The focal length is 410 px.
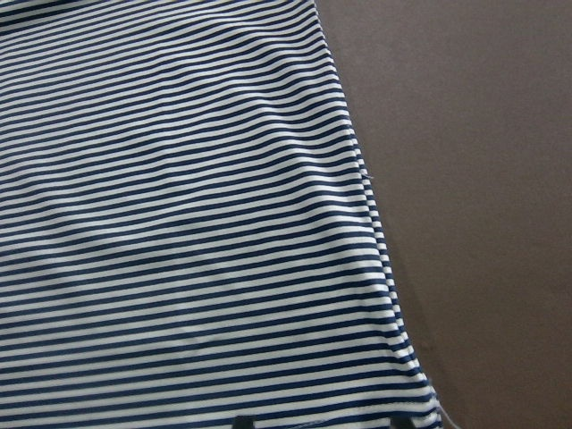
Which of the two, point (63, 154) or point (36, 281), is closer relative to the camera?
point (36, 281)

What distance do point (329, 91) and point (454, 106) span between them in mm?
71

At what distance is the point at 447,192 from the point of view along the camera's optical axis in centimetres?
21.8

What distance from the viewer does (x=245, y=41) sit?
0.268 metres

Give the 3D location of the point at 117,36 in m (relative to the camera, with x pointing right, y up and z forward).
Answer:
(-0.118, 0.124, 0.288)

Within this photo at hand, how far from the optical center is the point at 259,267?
220 millimetres

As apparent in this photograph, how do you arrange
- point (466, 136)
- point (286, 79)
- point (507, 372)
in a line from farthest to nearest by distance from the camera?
point (286, 79), point (466, 136), point (507, 372)

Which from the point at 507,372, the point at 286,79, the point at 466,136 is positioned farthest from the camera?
the point at 286,79

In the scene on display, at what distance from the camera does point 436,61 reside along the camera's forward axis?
0.794 feet

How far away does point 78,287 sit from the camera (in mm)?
235

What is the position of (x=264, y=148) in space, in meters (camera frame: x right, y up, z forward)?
(-0.013, 0.038, 0.241)

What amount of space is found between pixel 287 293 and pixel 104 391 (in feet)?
0.353

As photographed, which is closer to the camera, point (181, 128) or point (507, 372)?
point (507, 372)

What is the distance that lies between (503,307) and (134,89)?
0.250 m

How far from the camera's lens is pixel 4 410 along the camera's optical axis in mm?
219

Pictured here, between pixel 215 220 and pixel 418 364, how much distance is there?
0.128m

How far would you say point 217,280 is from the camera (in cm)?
22.2

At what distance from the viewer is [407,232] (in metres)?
0.215

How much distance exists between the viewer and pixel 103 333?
224 mm

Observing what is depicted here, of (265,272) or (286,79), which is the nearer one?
(265,272)

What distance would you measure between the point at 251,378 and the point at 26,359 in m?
0.128

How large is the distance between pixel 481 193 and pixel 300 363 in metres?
0.126

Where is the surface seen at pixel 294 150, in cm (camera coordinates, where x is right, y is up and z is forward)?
(0.4, 3.5, 23.3)
